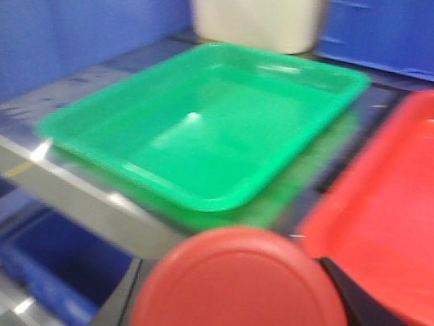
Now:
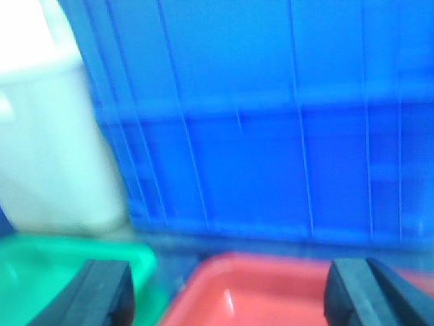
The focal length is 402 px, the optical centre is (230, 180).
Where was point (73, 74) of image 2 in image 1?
out of view
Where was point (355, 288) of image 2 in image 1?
out of view
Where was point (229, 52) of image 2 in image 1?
out of view
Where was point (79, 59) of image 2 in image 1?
out of view
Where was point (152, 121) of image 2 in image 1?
out of view
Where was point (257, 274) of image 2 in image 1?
out of view
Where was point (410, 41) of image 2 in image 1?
out of view
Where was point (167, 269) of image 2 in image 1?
[361, 97]
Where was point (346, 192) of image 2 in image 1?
out of view
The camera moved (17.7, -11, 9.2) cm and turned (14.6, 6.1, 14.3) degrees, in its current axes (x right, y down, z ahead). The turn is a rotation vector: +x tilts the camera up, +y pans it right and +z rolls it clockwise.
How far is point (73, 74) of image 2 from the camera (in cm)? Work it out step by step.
In image 1: out of view, so can't triangulate
Depth by eye ≈ 51.0 cm
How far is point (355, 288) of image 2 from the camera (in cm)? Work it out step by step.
In image 1: out of view, so can't triangulate
Depth by eye ≈ 9.8 cm
